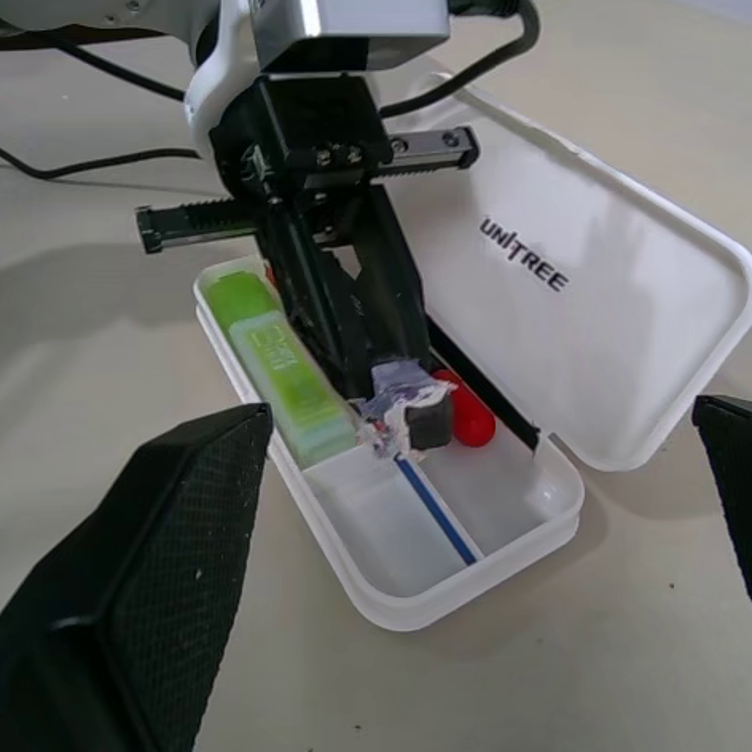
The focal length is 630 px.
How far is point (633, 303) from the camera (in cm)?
21.2
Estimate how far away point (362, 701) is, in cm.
17.8
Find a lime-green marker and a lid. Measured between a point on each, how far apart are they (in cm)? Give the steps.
Lime-green marker: pixel (279, 372), depth ≈ 25.3 cm
Lid: pixel (603, 305), depth ≈ 22.1 cm
Gap in the image plane ≈ 12.3 cm
Depth gap = 25.3 - 22.1 = 3.2 cm
Total distance = √(gap in the image plane² + depth gap²) = √(12.3² + 3.2²) = 12.7 cm
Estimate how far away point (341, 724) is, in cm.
17.3
